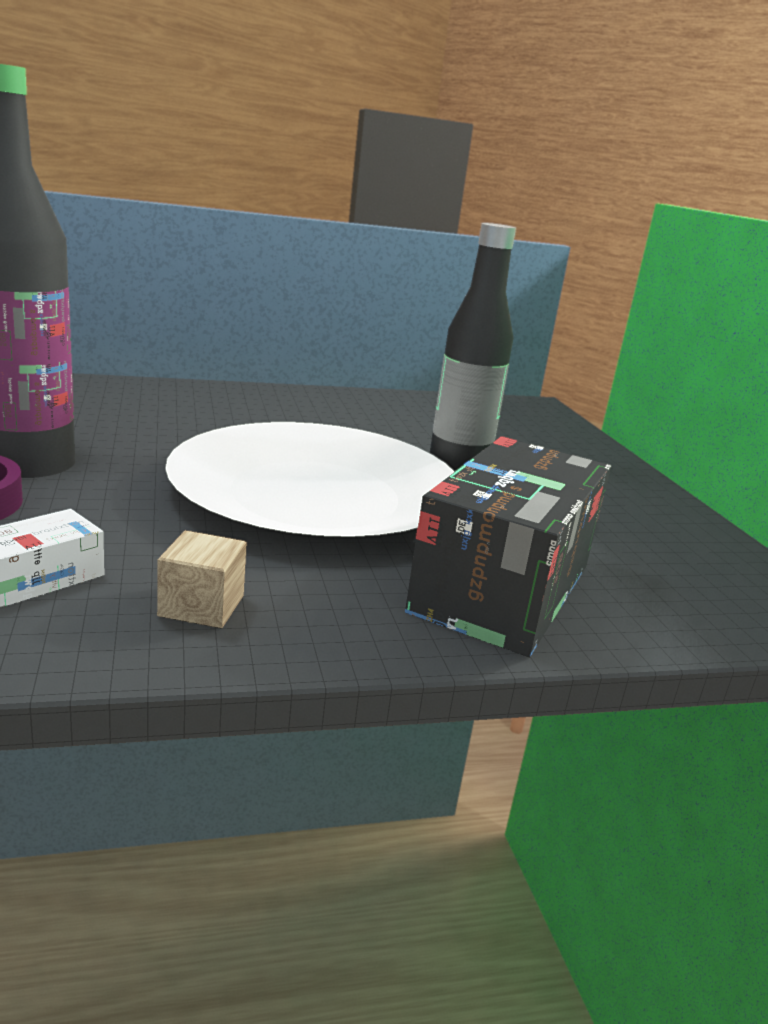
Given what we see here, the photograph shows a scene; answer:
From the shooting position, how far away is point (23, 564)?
48.7 centimetres

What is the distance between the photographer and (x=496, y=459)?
57.8 cm

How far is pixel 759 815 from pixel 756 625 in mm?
376

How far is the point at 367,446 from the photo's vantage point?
780 millimetres

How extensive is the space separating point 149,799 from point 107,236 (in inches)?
34.54

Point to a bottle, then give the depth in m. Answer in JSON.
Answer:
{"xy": [476, 356], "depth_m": 0.713}

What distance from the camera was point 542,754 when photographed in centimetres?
132.7

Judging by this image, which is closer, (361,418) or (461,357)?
(461,357)

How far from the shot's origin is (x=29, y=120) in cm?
261.7

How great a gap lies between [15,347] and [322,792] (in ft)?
3.313

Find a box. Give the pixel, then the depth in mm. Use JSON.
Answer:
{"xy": [505, 542], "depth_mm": 487}

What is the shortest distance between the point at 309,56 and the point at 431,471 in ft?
10.798

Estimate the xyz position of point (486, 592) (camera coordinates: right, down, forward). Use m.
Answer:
(0.064, 0.050, 0.504)

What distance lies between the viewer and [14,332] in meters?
0.612

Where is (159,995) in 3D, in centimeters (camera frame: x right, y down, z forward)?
(-31.4, 67.5, 112.6)

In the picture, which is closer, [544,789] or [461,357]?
[461,357]

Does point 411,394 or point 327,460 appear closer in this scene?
point 327,460

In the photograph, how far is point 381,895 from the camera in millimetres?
1320

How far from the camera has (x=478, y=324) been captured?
0.706m
